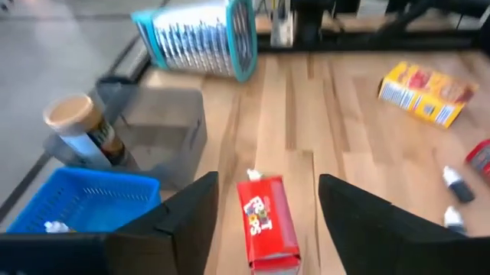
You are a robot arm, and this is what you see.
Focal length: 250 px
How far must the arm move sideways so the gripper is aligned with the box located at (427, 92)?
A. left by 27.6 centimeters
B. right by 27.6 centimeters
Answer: B
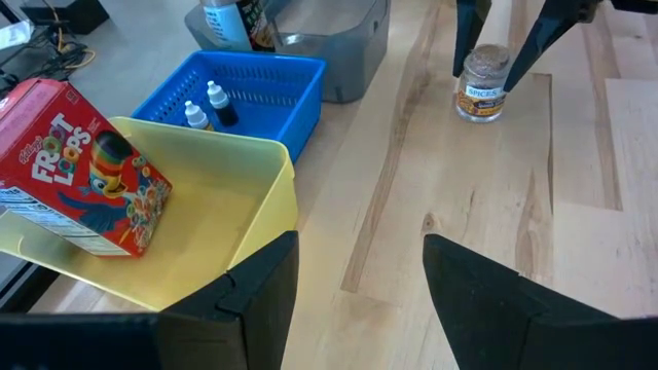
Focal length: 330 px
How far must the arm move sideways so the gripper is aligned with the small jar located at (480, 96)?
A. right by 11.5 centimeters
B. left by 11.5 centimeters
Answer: A
